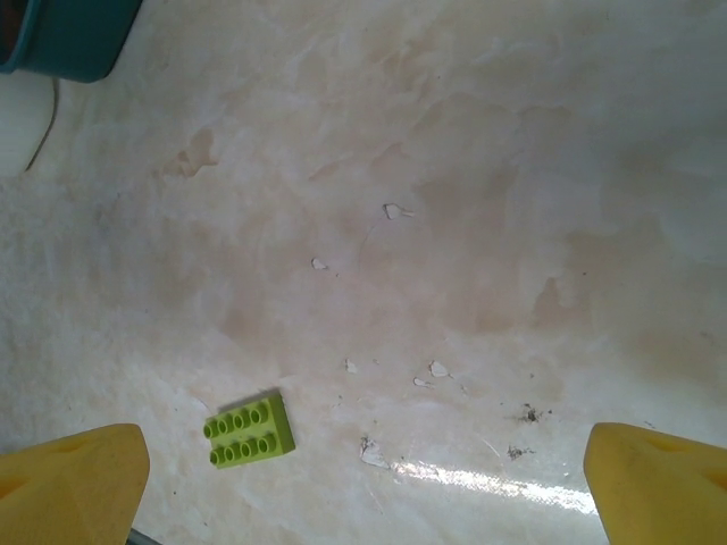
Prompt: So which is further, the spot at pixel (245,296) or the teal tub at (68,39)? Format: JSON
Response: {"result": "teal tub at (68,39)"}

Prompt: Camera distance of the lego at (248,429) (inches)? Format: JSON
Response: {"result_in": 10.0}

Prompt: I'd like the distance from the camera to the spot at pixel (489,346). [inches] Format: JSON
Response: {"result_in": 7.0}

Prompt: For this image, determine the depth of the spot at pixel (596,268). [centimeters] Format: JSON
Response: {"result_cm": 15.4}

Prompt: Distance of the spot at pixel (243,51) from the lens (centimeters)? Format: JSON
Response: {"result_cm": 26.2}

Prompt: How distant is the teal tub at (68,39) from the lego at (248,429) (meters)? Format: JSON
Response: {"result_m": 0.305}

